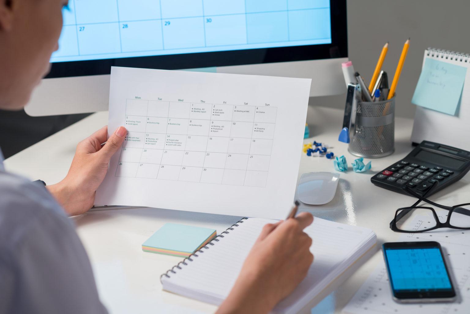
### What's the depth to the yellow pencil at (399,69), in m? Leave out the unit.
1.120

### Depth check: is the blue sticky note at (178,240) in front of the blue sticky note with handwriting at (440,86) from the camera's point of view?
Yes.

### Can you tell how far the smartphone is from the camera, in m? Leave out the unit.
0.824

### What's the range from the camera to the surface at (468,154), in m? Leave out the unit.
1.074

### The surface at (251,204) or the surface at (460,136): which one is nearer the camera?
surface at (251,204)

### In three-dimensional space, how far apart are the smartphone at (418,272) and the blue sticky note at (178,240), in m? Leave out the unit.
0.307

